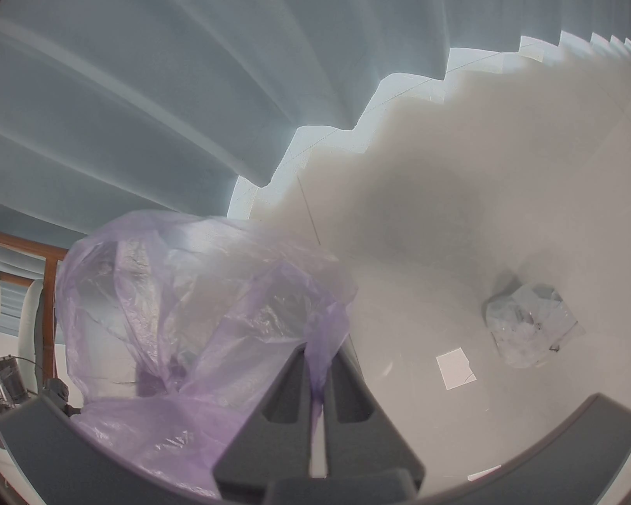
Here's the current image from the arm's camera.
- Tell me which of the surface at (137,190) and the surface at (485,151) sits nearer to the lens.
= surface at (485,151)
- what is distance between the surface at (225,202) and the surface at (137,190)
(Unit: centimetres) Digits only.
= 20.1
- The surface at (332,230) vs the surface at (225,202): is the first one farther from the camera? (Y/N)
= N
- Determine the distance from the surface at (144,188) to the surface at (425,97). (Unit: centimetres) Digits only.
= 57.1
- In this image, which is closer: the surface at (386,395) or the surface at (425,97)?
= surface at (386,395)
